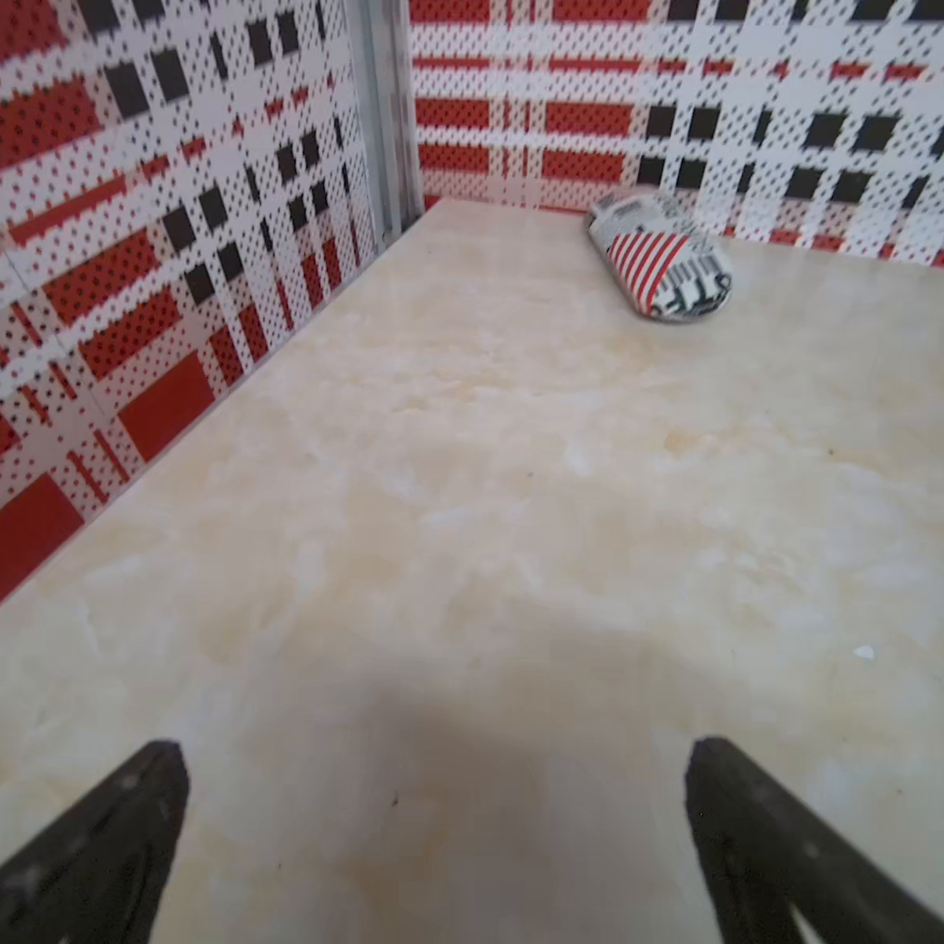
The alignment correction needed for the red strip at x=106, y=191 in the tool frame is 17.1 centimeters to the left and 8.3 centimeters up.
Along the gripper's pointing direction, the red strip at x=106, y=191 lies ahead of the fingertips by 24.9 centimeters.
